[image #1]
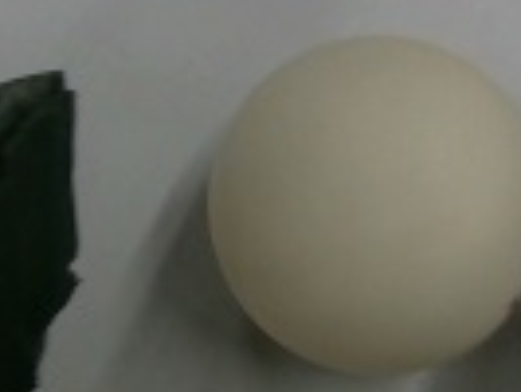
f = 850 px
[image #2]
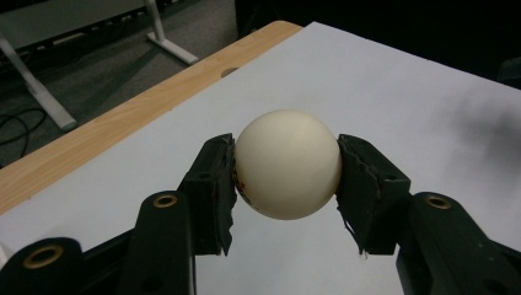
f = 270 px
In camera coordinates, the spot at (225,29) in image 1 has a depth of 13.3 cm.
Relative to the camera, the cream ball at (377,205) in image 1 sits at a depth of 8.5 cm.
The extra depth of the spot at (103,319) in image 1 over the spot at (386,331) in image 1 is 3.0 cm.
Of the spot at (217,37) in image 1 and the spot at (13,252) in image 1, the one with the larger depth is the spot at (217,37) in image 1.
